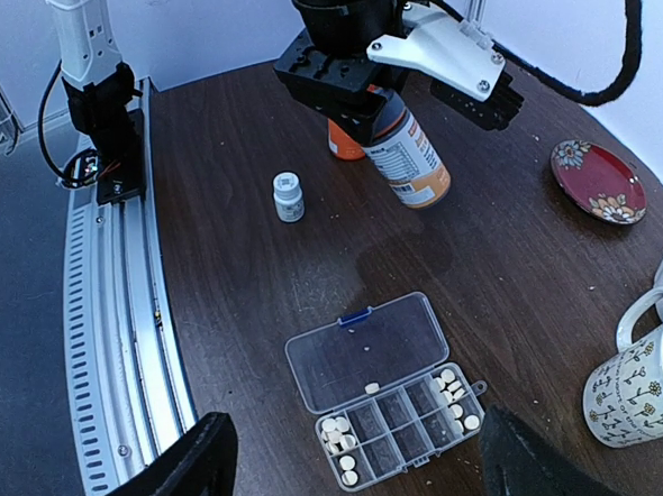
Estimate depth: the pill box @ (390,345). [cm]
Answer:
About 32.6 cm
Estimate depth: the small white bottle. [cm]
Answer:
About 37.2 cm
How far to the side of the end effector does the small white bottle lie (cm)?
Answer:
Left by 6.6 cm
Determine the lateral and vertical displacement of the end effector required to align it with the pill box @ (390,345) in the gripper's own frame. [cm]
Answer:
Right by 3.1 cm, then down by 13.6 cm
